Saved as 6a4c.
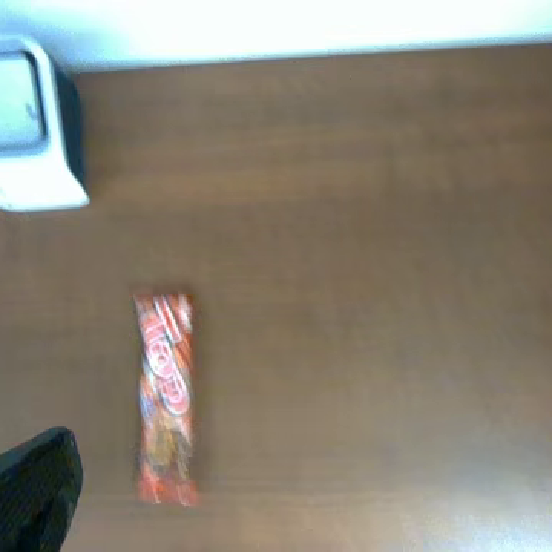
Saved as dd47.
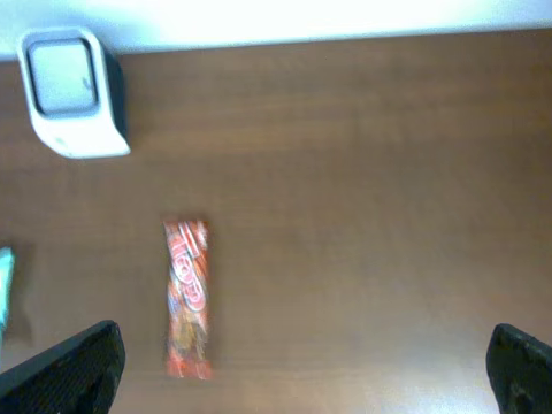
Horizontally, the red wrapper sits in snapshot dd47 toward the left.
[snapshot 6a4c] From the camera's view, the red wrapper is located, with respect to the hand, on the left.
